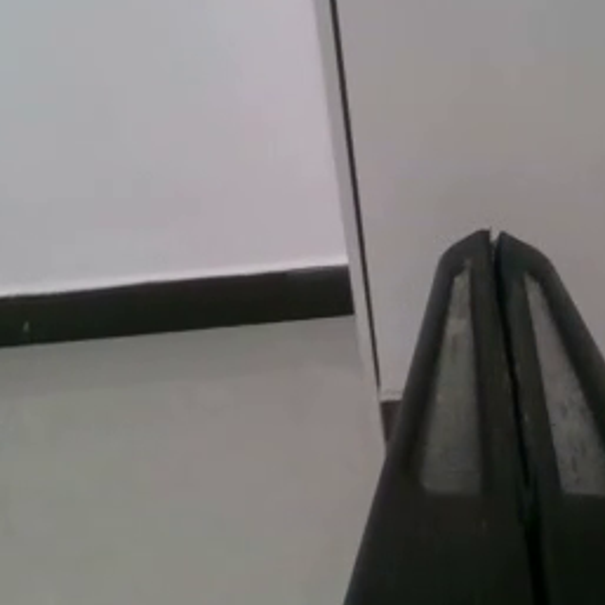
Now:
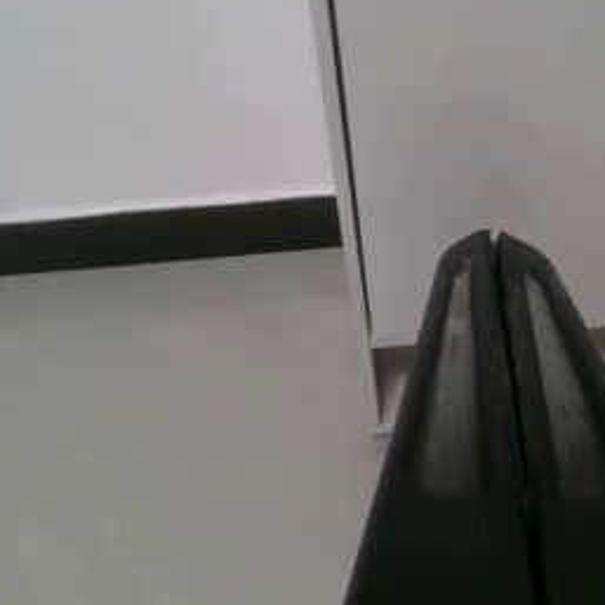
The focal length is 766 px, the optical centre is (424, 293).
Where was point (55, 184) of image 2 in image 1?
[84, 257]
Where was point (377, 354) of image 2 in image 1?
[386, 407]
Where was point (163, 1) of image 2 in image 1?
[190, 87]
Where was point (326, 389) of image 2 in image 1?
[337, 448]
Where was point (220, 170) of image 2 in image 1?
[238, 242]
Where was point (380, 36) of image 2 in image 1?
[385, 105]
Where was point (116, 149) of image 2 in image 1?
[142, 223]
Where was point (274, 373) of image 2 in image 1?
[287, 433]
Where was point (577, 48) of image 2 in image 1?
[562, 113]
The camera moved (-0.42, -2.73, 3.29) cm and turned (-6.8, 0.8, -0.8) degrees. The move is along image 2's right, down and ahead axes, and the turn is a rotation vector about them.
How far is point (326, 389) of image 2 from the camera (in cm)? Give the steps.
In image 1: (337, 448)
Lens distortion: small
Corrected for the turn = (337, 448) rotated by (6.8, -0.8, 0.8) degrees = (326, 354)
Shift in y = 354 − 389 = -35 px
Pixels from centre = 354 − 293 = 61 px
Depth = (focal length × move down − pixels from centre × move ahead) / shift = (766 × (-2.73) − 61 × 3.29) / (-35) = (-2091.18 − 200.69) / (-35) = -2291.87 / (-35) = 65.5 cm
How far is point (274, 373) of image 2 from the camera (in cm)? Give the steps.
In image 1: (287, 433)
Lens distortion: small
Corrected for the turn = (287, 433) rotated by (6.8, -0.8, 0.8) degrees = (277, 339)
Shift in y = 339 − 373 = -34 px
Pixels from centre = 339 − 293 = 46 px
Depth = (focal length × move down − pixels from centre × move ahead) / shift = (766 × (-2.73) − 46 × 3.29) / (-34) = (-2091.18 − 151.34) / (-34) = -2242.52 / (-34) = 66.0 cm
